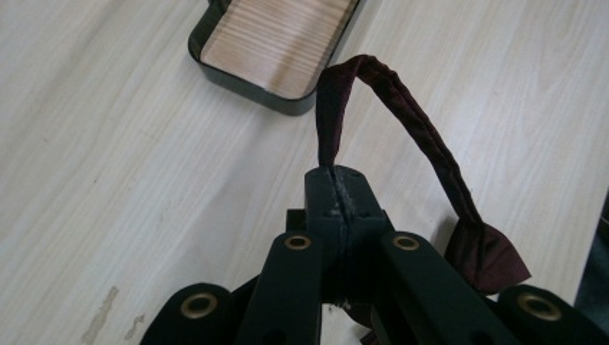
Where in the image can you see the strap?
[404,107]

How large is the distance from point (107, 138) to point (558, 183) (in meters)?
0.341

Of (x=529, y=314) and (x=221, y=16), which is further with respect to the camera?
(x=221, y=16)

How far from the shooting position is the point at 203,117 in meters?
0.238

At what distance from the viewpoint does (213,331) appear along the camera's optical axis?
0.051 meters

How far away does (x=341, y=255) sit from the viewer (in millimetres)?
82

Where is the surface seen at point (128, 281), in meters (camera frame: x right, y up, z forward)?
(-0.120, -0.075, 0.213)

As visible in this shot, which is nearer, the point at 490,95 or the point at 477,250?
the point at 477,250

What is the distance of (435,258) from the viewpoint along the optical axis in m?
0.068

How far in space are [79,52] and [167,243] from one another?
0.171m

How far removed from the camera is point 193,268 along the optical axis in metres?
0.216

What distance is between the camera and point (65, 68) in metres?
0.244

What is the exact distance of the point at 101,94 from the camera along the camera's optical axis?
240mm

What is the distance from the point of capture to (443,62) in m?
0.251

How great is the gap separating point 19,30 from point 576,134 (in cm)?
45.0

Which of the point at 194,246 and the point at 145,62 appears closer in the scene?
the point at 194,246

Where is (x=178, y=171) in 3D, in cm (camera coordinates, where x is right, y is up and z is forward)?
(-9.2, 0.0, 22.9)

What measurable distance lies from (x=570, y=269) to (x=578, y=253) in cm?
1.3

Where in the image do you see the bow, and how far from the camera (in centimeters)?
[484, 255], 21.0 centimeters
